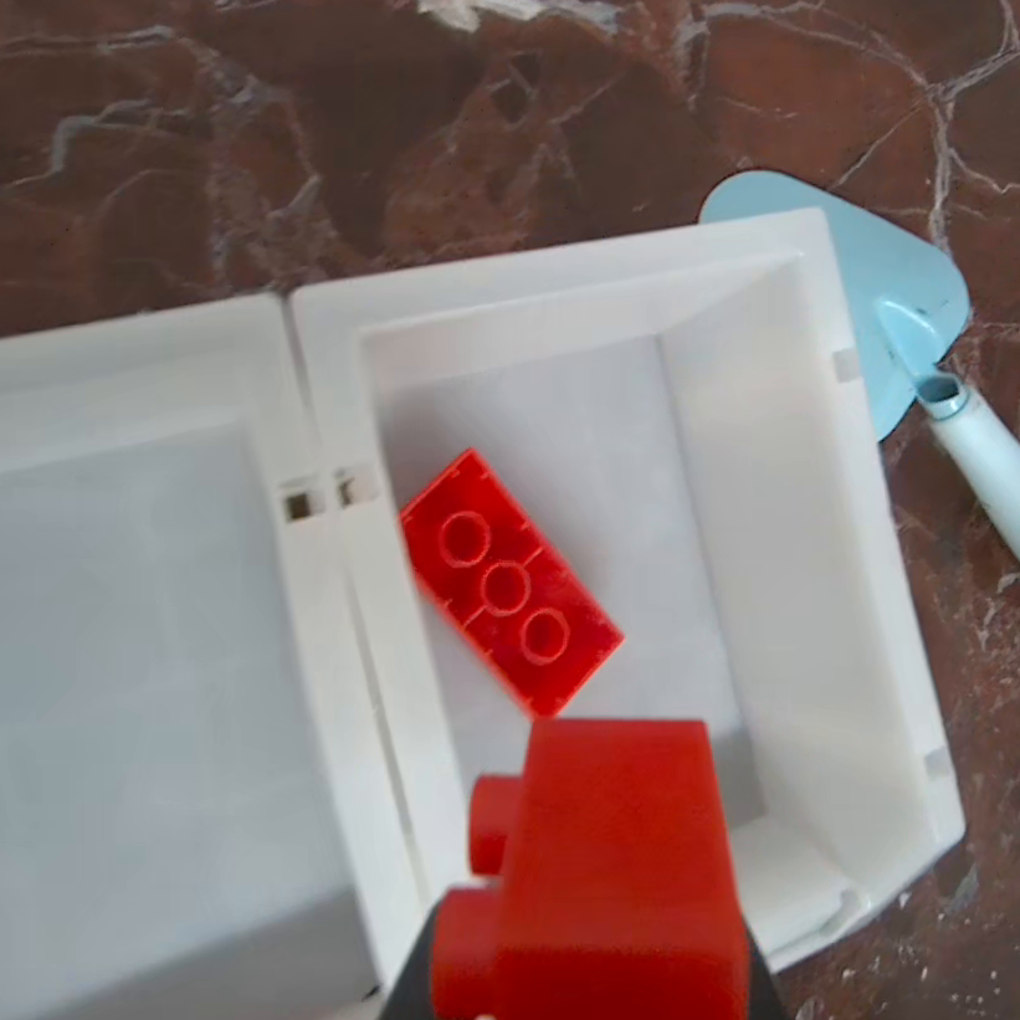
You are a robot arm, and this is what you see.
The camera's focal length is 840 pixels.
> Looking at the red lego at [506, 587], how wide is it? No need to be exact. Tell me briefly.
Around 3 centimeters across.
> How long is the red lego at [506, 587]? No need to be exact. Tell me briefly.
Approximately 6 centimeters.
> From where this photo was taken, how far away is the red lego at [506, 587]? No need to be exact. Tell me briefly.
22 centimeters from the camera.
